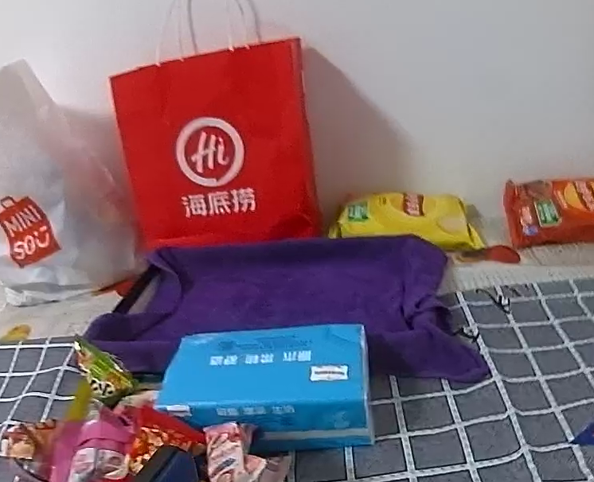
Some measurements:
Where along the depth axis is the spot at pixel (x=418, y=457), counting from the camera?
313mm.
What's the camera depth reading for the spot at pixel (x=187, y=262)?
619mm.
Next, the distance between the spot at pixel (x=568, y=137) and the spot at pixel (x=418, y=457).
529mm.
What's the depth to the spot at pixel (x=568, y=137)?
619mm.
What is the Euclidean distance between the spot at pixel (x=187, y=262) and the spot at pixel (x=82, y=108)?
296mm.
